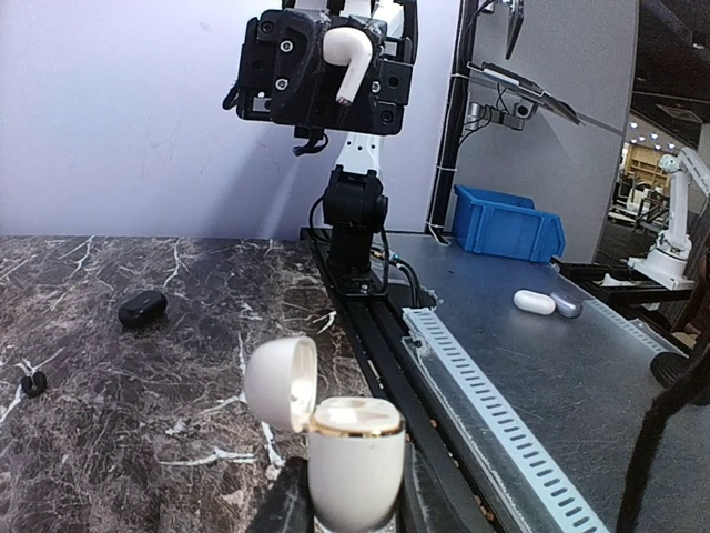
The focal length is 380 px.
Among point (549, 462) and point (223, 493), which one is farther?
point (549, 462)

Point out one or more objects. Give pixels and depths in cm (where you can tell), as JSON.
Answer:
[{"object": "small black earbud", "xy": [33, 383], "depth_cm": 24.9}, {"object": "blue bin", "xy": [505, 222], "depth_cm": 72.0}, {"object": "black case", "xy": [142, 308], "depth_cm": 37.3}, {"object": "slotted cable duct", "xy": [488, 400]}, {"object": "white charging case", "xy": [355, 450], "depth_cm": 7.1}]

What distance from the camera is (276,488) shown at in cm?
7.3

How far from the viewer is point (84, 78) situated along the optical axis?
1.784ft

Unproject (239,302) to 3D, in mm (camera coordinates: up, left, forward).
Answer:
(-43, 133, 459)

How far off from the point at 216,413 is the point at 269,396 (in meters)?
0.24

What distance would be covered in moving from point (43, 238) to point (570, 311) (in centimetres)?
91.4

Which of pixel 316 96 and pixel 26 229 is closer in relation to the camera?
pixel 316 96

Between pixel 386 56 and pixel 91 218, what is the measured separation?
2.310ft

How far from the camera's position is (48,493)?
170mm

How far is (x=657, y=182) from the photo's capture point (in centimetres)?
390.0

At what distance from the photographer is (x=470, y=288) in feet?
1.91

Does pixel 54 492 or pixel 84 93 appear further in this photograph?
pixel 84 93

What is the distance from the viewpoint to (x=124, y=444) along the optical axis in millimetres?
231

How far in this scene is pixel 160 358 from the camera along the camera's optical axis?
33.4 centimetres

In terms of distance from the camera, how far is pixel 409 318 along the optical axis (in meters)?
0.47

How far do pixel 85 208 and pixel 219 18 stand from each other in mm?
453

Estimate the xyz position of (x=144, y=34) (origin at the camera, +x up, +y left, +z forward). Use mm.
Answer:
(431, 373, 545)
